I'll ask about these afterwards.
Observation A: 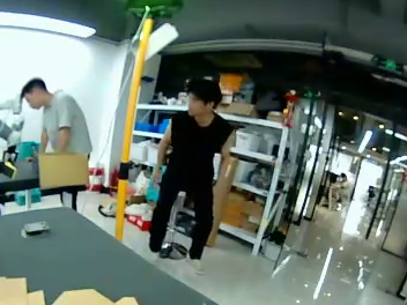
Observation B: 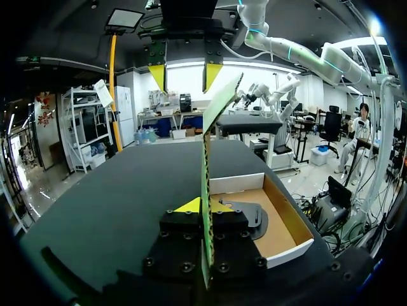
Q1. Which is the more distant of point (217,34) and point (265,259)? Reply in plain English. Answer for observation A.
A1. It's point (217,34).

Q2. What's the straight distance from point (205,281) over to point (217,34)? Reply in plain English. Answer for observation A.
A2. Somewhere around 3.08 meters.

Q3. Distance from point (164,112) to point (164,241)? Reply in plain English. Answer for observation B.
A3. ~4.62 meters

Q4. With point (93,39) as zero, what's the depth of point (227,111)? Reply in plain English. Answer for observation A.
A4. Depth difference is -0.47 meters.

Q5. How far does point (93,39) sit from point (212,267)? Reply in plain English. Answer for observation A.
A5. Around 3.55 meters.

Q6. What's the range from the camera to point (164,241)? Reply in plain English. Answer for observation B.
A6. Estimated at 0.06 meters.

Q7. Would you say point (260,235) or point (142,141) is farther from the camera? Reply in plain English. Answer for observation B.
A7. Point (142,141) sits farther back.

